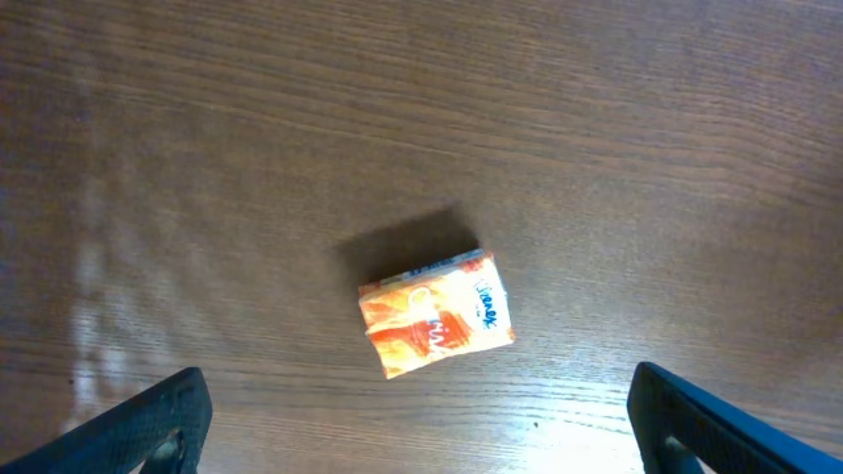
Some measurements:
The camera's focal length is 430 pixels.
The arm's lateral step to align the jaws with the small orange packet at pixel (435, 308) is 7 mm right.
In the gripper's forward direction, the gap from the tips to the small orange packet at pixel (435, 308) measures 116 mm.
